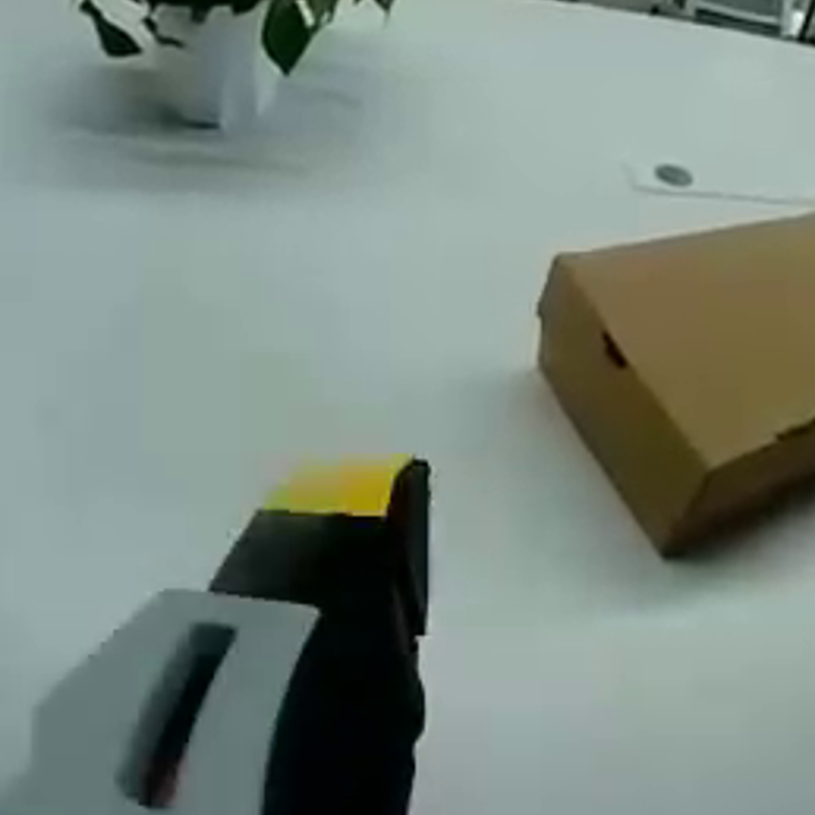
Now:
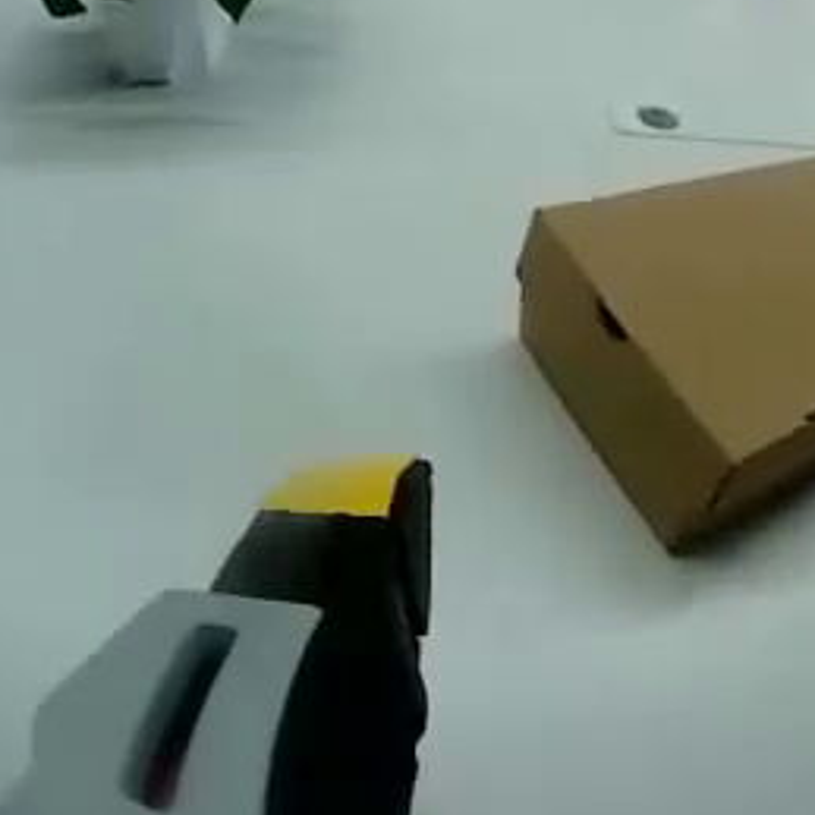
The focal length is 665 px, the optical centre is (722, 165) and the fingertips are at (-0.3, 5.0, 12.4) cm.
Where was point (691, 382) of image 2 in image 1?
[680, 403]
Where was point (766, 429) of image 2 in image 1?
[741, 445]
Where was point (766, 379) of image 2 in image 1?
[748, 403]
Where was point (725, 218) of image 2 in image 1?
[722, 267]
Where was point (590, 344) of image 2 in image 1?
[597, 372]
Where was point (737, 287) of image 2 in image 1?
[728, 327]
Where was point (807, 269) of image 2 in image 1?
[792, 312]
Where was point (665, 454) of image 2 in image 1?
[658, 467]
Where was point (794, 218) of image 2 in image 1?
[785, 268]
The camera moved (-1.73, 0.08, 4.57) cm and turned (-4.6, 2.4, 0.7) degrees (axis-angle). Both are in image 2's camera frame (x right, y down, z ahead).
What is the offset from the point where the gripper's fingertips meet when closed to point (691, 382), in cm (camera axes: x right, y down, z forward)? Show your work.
Same point in image 1: (680, 403)
Lens distortion: too large to triangulate
Depth ≈ 24.7 cm
Right of the camera ≈ -1.2 cm
Down from the camera ≈ 8.4 cm
From the fingertips = (right, down, depth) - fingertips = (-1.2, 8.4, 24.7) - (-0.3, 5.0, 12.4) = (-0.9, 3.4, 12.3) cm
Is that point where the fingertips would close? no
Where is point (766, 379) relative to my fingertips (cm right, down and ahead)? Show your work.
Same point in image 1: (748, 403)
Lens distortion: small
With the camera's turn undone = (748, 403) rotated by (4.6, -2.4, -0.7) degrees = (722, 344)
Disparity in x = 722 - 766 = -44 px
Pixels from centre = 722 - 722 = 0 px
Depth = (focal length * move right - pixels from centre * move ahead) / disparity = (665 * (-1.73) - 0 * 4.57) / (-44) = (-1150.45 - 0) / (-44) = -1150.45 / (-44) = 26.1 cm
Right of the camera ≈ 1.8 cm
Down from the camera ≈ 8.7 cm
From the fingertips = (right, down, depth) - fingertips = (1.8, 8.7, 26.1) - (-0.3, 5.0, 12.4) = (2.1, 3.7, 13.7) cm
Is that point where the fingertips would close? no
